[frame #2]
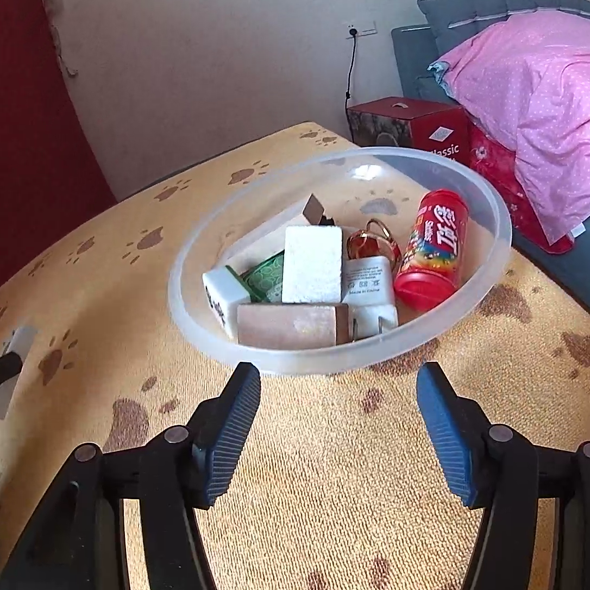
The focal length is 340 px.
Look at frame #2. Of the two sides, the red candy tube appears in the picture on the right.
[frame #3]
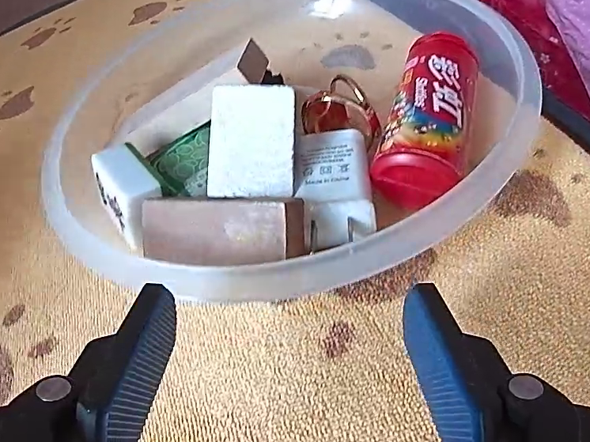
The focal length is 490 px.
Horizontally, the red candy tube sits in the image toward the right.
